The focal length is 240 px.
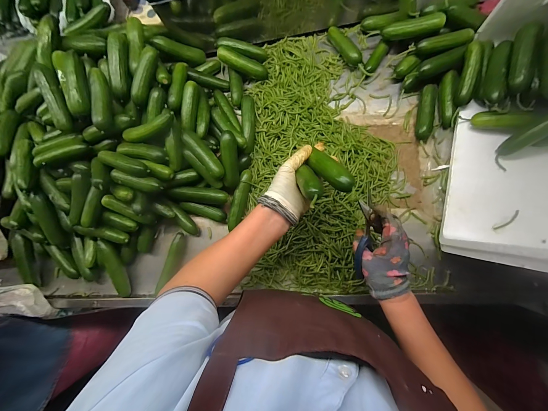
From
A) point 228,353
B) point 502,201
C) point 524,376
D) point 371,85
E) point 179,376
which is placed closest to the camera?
point 179,376

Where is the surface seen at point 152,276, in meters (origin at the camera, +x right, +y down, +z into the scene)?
(-0.286, 0.168, 0.559)

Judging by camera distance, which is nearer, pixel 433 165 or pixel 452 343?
pixel 433 165

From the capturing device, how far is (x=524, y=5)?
0.390 meters

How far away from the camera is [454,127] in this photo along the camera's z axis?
0.477 metres

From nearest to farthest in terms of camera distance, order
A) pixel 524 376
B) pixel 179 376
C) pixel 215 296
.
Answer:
pixel 179 376 < pixel 215 296 < pixel 524 376

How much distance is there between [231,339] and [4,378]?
22.27 inches

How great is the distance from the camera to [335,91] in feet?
1.748

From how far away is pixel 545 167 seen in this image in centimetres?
41.6

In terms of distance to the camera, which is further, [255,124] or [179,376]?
[255,124]

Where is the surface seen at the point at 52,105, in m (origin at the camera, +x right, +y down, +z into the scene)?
(-0.406, -0.184, 0.435)

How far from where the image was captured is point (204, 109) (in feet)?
1.638

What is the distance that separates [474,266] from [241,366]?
55.0cm

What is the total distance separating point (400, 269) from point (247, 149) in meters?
0.363

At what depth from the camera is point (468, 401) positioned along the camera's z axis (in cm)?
29.3

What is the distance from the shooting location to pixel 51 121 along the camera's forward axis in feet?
1.465

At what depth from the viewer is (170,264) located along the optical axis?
520 millimetres

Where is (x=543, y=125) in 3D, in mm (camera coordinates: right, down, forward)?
(442, -131, 388)

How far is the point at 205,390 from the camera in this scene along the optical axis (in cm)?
17.7

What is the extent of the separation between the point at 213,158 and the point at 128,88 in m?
0.214

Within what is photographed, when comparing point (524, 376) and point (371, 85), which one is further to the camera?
point (524, 376)

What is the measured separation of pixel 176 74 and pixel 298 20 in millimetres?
307

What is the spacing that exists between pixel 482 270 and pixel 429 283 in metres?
0.142
